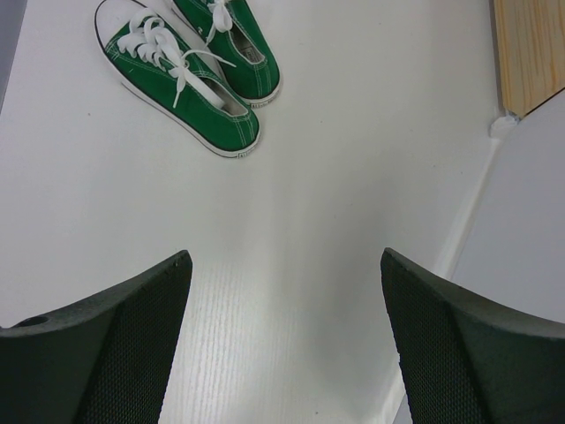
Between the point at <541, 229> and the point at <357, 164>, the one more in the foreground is the point at <541, 229>.
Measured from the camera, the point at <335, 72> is 45 cm away.
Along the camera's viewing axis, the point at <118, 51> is 40 cm out.
